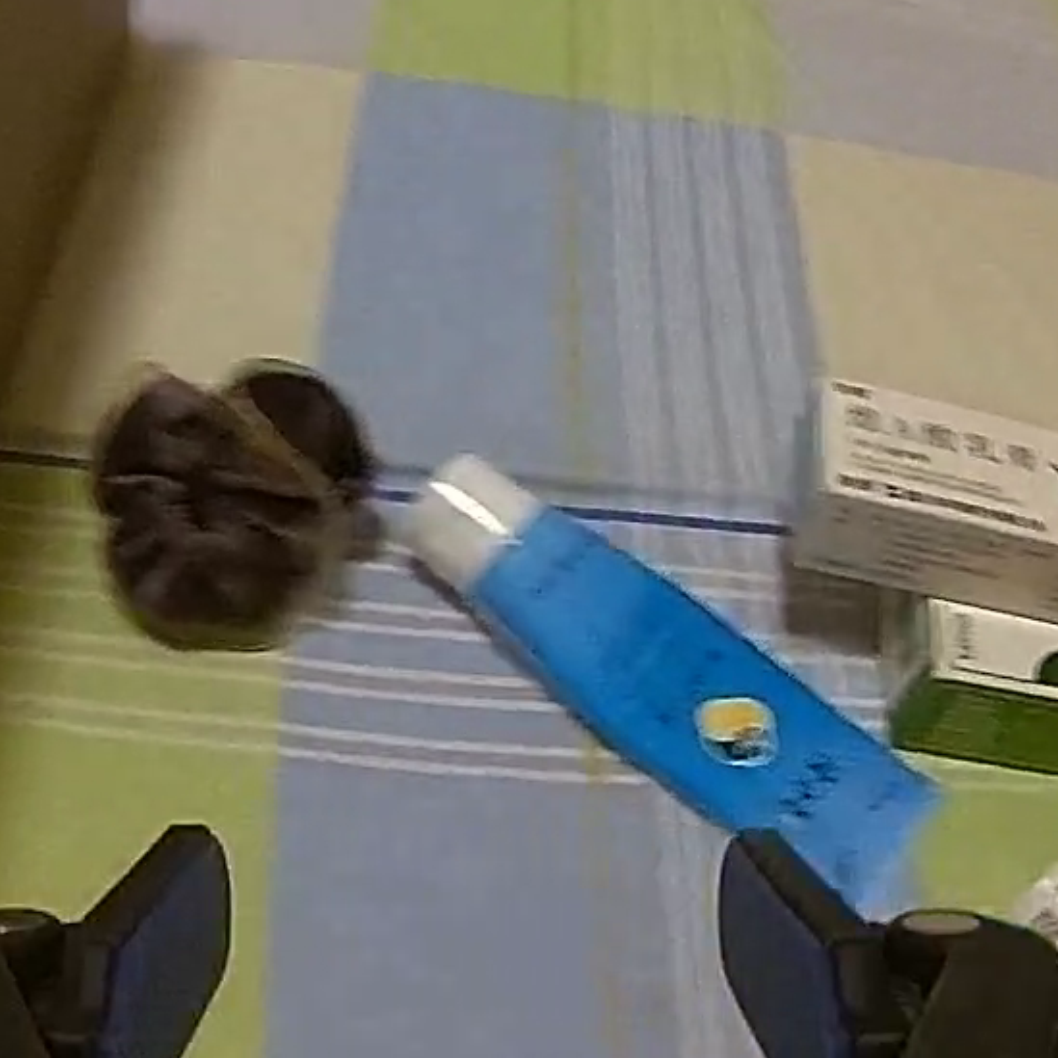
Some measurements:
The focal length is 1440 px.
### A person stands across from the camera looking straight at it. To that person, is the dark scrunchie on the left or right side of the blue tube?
Right

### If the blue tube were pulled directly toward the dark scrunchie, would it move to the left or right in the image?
Left

